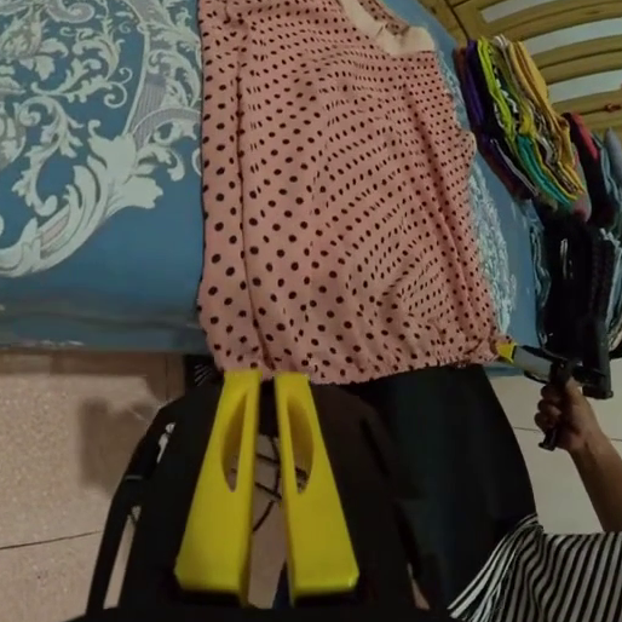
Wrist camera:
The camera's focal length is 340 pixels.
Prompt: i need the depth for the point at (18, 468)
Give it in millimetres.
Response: roughly 532 millimetres

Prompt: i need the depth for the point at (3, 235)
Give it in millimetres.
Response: roughly 178 millimetres

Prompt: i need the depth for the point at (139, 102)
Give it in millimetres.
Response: roughly 266 millimetres

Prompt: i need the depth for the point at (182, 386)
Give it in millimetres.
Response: roughly 869 millimetres

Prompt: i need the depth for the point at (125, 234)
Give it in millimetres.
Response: roughly 242 millimetres

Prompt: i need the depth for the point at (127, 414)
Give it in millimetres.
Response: roughly 752 millimetres

